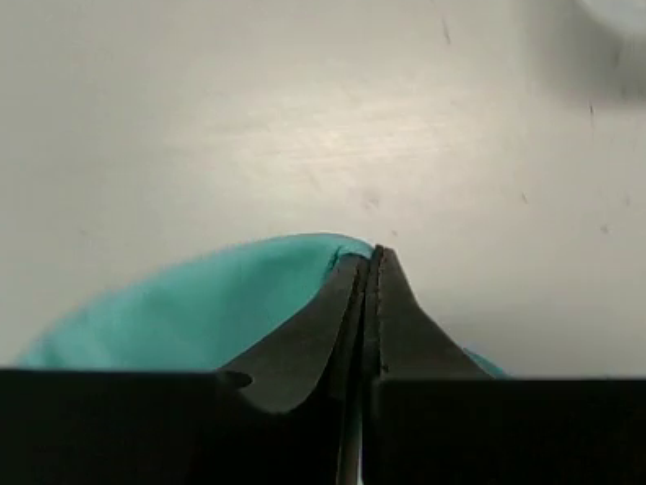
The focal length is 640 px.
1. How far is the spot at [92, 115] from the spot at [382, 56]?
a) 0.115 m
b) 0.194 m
b) 0.194 m
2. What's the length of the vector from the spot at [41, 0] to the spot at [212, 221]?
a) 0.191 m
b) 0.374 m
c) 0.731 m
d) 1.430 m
a) 0.191 m
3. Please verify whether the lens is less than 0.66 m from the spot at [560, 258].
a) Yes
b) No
a) Yes
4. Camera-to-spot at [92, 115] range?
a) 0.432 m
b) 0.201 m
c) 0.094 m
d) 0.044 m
a) 0.432 m
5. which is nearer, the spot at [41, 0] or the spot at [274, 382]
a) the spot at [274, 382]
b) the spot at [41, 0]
a) the spot at [274, 382]
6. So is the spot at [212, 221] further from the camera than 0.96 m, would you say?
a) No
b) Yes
a) No
